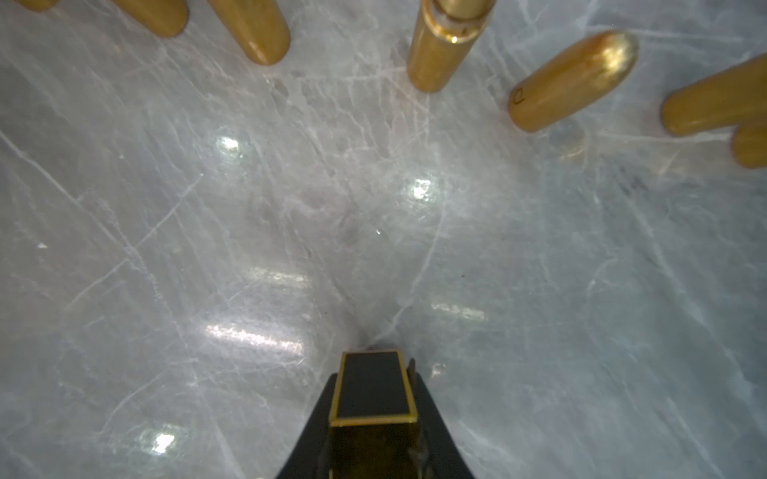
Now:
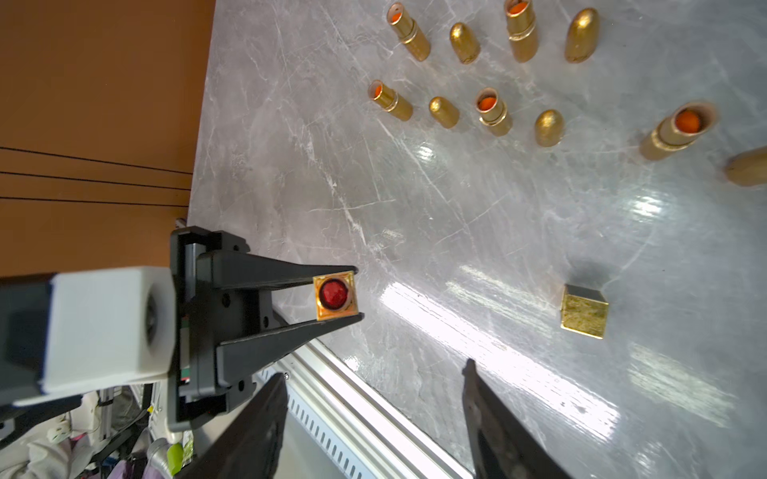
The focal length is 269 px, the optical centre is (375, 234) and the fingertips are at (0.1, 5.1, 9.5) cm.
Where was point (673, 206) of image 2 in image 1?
[460, 170]
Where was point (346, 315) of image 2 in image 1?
out of view
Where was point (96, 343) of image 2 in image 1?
out of view
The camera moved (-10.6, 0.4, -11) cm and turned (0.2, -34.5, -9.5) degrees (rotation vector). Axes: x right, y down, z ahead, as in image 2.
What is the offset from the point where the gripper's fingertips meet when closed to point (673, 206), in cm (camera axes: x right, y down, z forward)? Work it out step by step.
Match in image 1: (460, 170)
Lens distortion: small
With the camera's turn undone = (460, 170) rotated by (-0.2, 34.5, 9.5) degrees = (738, 177)
Parallax in x = 738 - 673 = 65 px
Pixels from centre = 738 - 375 = 363 px
Depth = (focal length * move right - pixels from centre * move ahead) / parallax = (269 * (-10.6) - 363 * (-11)) / 65 = (-2851.4 - (-3993)) / 65 = 1141.6 / 65 = 17.6 cm
Right of the camera ≈ 19.6 cm
Down from the camera ≈ -1.7 cm
Offset = (right, down, depth) - fingertips = (19.6, -1.7, 17.6) - (0.1, 5.1, 9.5) = (19.5, -6.8, 8.1) cm
Would closing now pinch that exact spot? no
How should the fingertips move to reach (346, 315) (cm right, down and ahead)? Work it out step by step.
Match in image 1: out of view, so can't triangulate
Estimated depth ≈ 15.4 cm
Right of the camera ≈ -1.7 cm
Down from the camera ≈ 4.3 cm
Offset = (right, down, depth) - fingertips = (-1.7, 4.3, 15.4) - (0.1, 5.1, 9.5) = (-1.8, -0.8, 5.9) cm
Would closing now pinch that exact spot? no
